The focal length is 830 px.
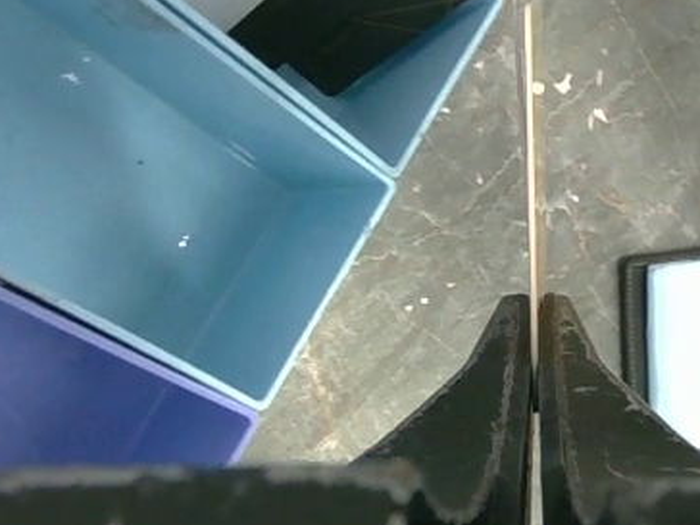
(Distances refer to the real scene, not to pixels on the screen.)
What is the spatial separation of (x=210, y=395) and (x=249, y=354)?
0.031m

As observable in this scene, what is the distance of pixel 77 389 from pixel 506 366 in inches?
8.16

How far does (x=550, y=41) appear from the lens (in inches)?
14.11

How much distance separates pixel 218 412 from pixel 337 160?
3.05 inches

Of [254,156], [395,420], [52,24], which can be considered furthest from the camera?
[395,420]

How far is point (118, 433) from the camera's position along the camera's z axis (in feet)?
0.950

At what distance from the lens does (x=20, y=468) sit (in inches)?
11.04

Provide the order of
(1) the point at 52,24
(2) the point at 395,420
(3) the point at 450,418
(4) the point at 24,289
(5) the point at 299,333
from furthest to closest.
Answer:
1. (2) the point at 395,420
2. (1) the point at 52,24
3. (5) the point at 299,333
4. (4) the point at 24,289
5. (3) the point at 450,418

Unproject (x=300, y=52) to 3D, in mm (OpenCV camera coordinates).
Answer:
(-16, -72, 291)

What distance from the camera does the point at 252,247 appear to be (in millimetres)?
302

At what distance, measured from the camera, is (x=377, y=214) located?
24.4 cm

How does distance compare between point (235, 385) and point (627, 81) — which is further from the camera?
point (627, 81)

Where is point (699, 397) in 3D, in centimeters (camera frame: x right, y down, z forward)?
(17.5, 7.0, 39.9)

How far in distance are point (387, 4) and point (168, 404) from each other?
14.4cm

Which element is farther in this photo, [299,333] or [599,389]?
[299,333]

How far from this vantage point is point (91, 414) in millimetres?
286

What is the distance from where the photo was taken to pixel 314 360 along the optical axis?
32.0 centimetres

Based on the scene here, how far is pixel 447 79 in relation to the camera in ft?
0.834

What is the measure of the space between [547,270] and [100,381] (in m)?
0.183

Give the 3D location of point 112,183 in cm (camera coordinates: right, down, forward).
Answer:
(-7.2, -2.5, 28.2)

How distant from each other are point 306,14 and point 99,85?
2.64 inches

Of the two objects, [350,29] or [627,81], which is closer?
[350,29]

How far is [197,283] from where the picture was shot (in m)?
0.296
